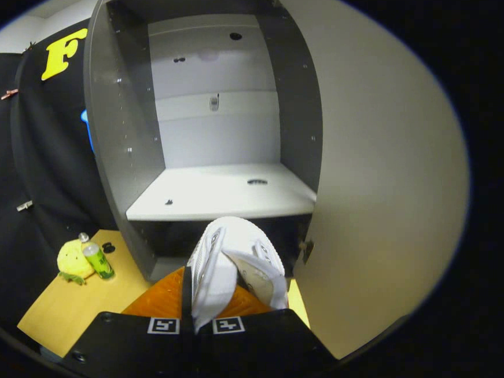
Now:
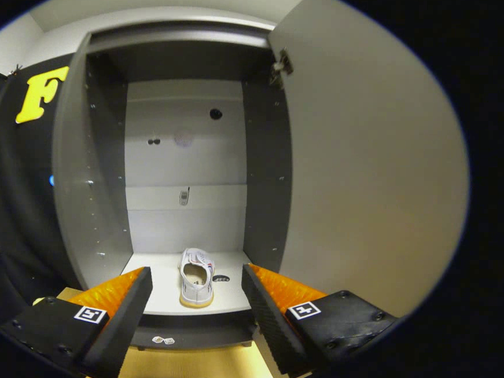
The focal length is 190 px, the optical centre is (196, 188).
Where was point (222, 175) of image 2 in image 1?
[250, 83]
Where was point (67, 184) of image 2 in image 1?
[101, 80]
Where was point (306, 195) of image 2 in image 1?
[324, 73]
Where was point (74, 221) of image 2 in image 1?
[106, 112]
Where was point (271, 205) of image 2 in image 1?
[299, 99]
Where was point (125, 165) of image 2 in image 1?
[154, 83]
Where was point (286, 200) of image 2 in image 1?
[310, 87]
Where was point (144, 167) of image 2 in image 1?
[173, 82]
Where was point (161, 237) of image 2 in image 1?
[195, 148]
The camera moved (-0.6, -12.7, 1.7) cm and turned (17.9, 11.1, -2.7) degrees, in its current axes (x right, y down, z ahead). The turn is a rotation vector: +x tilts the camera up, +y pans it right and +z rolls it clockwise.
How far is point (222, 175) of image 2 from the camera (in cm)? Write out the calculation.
Same point in image 1: (250, 83)
Lens distortion: too large to triangulate
Depth by eye ≈ 51.3 cm
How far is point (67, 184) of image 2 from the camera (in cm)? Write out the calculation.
Same point in image 1: (101, 80)
Lens distortion: too large to triangulate
Depth by eye ≈ 23.3 cm
